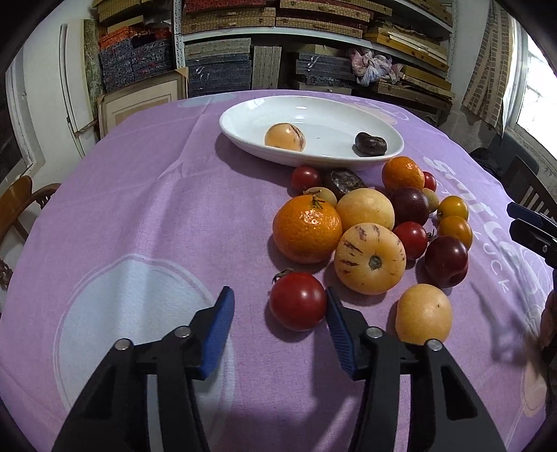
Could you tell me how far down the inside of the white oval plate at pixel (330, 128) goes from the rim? 3 centimetres.
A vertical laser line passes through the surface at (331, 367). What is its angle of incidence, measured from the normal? 0 deg.
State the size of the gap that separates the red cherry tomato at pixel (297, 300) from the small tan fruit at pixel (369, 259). 2 centimetres.
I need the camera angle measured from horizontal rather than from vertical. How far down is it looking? 47 deg.
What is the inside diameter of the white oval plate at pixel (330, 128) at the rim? 25 centimetres.
